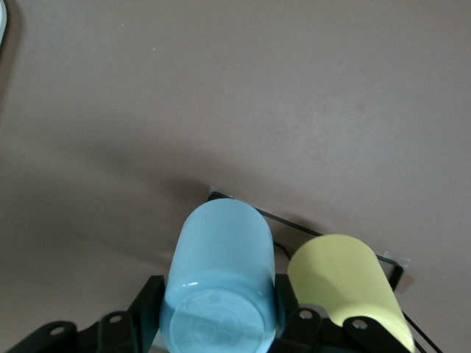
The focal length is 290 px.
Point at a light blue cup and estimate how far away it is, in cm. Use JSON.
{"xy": [218, 310], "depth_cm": 12.5}
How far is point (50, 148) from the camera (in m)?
0.31
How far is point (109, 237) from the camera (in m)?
0.32
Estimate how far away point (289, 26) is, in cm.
28.7
